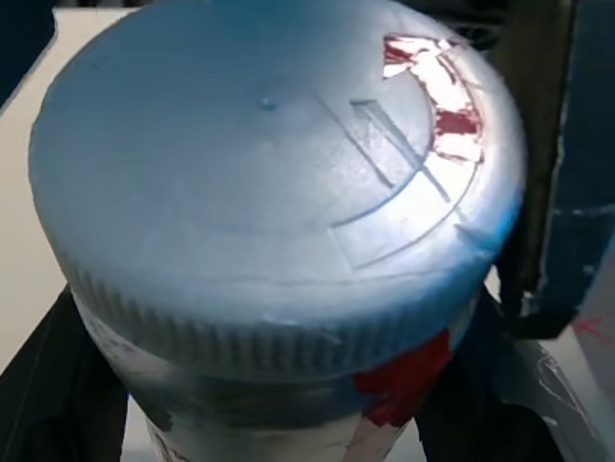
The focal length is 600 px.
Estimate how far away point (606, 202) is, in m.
0.065
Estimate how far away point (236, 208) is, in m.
0.062
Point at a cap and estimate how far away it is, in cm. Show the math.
Location: (275, 167)
Opposite edges: (31, 180), (521, 180)
Apparent size = 521 - 31 = 490 px
Physical size: about 5.4 cm
Depth = focal length * physical size / apparent size = 600 * 5.4 / 490 = 6.6 cm
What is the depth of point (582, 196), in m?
0.065
